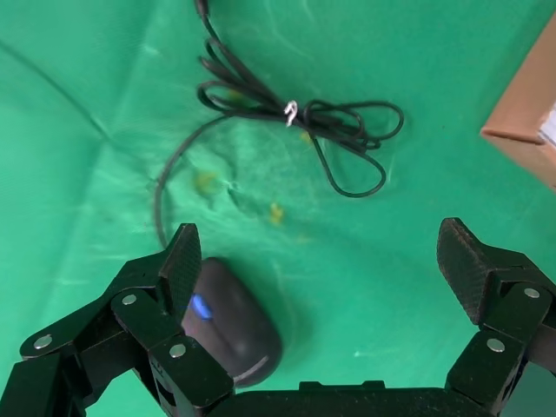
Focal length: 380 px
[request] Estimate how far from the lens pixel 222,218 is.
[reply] The camera is 9.8 inches from pixel 222,218.
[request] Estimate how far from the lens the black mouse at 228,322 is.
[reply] The camera is 10.0 inches from the black mouse at 228,322.
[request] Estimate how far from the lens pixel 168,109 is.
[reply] The camera is 8.5 inches from pixel 168,109.
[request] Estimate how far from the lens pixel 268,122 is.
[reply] The camera is 9.3 inches from pixel 268,122.
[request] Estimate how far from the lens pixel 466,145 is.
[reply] The camera is 11.5 inches from pixel 466,145.
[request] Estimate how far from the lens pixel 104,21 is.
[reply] The camera is 7.6 inches from pixel 104,21.
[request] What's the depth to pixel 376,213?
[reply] That's 11.3 inches.
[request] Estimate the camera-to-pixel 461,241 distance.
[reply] Looks like 5.0 inches.
